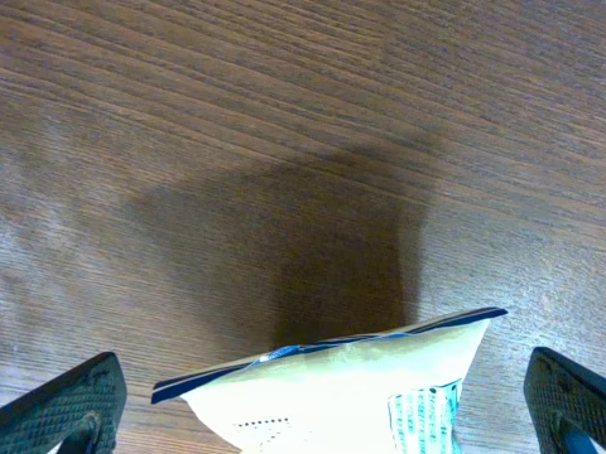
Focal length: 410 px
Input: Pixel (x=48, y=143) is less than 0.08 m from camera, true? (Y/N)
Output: N
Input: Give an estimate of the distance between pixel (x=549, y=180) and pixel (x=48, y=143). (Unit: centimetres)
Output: 22.6
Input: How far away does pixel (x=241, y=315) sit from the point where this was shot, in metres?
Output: 0.215
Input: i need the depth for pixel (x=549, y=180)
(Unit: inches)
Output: 7.3
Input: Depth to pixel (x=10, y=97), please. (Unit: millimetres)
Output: 176
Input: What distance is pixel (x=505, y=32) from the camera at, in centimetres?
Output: 16.3
